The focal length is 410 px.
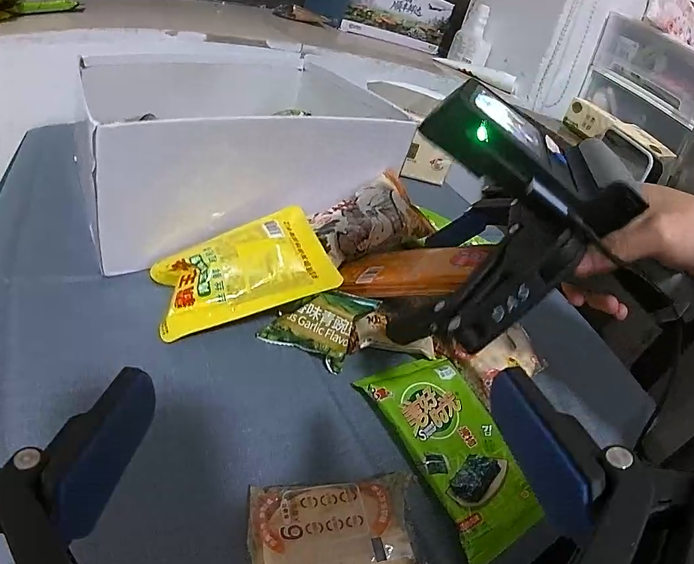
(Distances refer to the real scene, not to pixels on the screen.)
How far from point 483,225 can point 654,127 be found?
786 millimetres

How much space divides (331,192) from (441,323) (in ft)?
0.587

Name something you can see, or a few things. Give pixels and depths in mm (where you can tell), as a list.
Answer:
- blue-grey table (199,410): 215 mm
- green seaweed packet (453,464): 221 mm
- white divided box (226,163): 263 mm
- yellow packet (242,271): 265 mm
- clear pastry packet (333,555)

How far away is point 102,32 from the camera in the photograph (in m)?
0.359

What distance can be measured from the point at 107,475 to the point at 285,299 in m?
0.188

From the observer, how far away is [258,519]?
0.170 meters

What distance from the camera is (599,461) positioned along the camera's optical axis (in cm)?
6.8

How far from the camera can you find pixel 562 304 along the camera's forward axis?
1.390 ft

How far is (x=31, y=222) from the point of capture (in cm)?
27.0

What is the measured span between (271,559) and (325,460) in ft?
0.235

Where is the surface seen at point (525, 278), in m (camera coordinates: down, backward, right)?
(-0.001, -0.180, 0.084)

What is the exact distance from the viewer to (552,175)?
0.167 meters

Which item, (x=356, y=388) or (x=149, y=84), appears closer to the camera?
(x=356, y=388)

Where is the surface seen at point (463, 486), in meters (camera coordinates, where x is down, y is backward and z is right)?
(0.119, -0.210, 0.068)

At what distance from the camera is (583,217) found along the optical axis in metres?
0.172

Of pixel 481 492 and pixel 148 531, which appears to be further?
pixel 481 492

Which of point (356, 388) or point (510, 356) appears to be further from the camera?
point (510, 356)

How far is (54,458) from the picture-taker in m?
0.062
